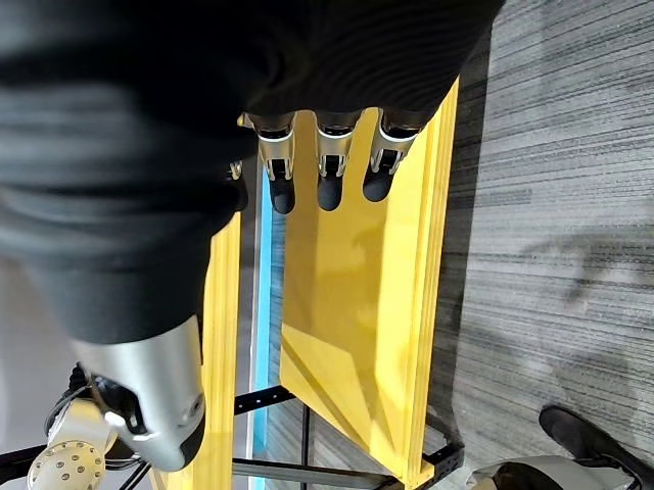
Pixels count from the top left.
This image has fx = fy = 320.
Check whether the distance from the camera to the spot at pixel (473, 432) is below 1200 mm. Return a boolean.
true
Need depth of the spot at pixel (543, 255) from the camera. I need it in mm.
roughly 498 mm
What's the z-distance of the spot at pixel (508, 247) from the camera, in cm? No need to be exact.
roughly 53 cm
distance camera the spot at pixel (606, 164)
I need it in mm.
roughly 440 mm
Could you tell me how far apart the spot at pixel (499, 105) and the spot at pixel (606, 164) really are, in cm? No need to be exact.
roughly 18 cm
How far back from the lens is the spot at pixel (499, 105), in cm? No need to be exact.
roughly 53 cm
